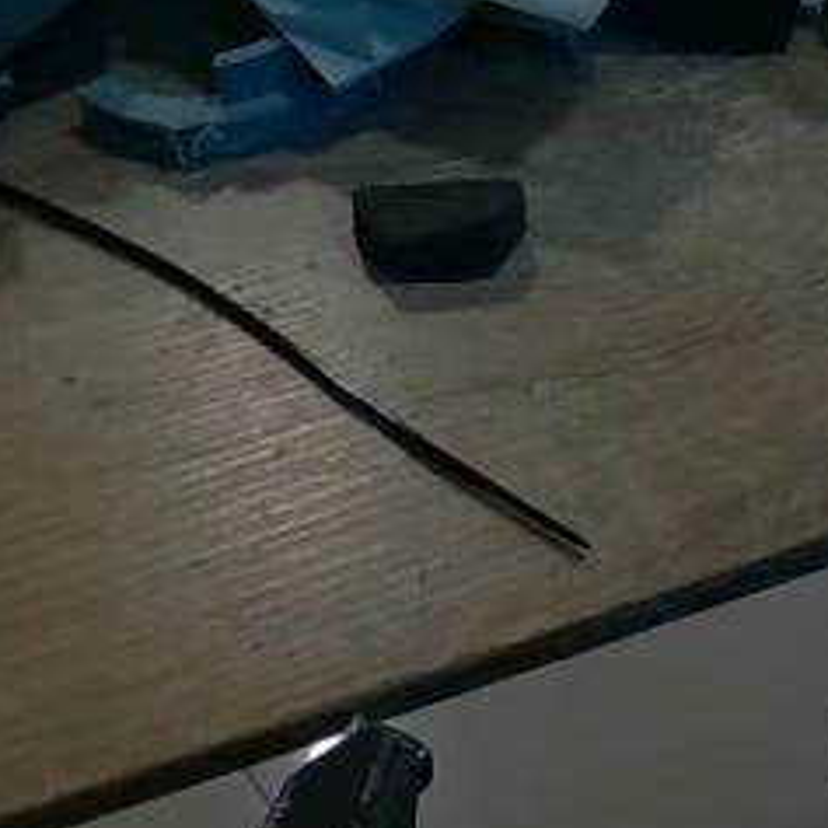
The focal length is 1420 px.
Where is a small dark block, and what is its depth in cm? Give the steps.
Position in the image: (424, 232)
Edge pixels: (358, 237), (525, 227)
Size in the image = sqrt((525 - 358)**2 + (237 - 227)**2) = 167 px
Physical size ~ 3.3 cm
Depth = focal length * physical size / size in the image = 1420 * 3.3 / 167 = 28.1 cm
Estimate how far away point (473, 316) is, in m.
0.275
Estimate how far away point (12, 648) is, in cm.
22.7
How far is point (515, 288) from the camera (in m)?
0.280
